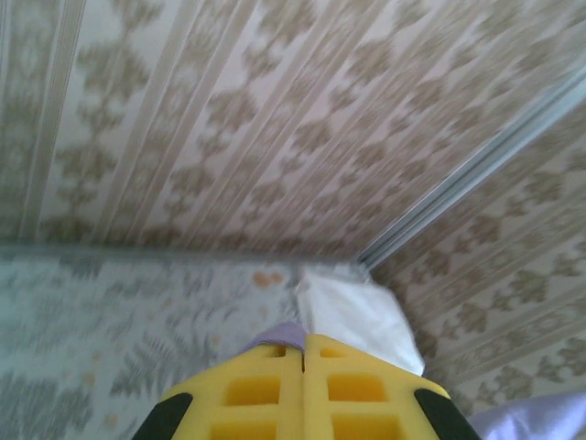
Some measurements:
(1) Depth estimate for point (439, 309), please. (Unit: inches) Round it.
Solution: 32
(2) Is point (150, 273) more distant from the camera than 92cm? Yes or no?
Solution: No
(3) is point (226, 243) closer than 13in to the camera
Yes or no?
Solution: No
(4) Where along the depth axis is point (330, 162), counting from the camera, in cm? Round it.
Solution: 62
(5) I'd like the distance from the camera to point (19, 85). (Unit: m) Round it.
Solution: 0.35
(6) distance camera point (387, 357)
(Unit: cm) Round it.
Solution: 74
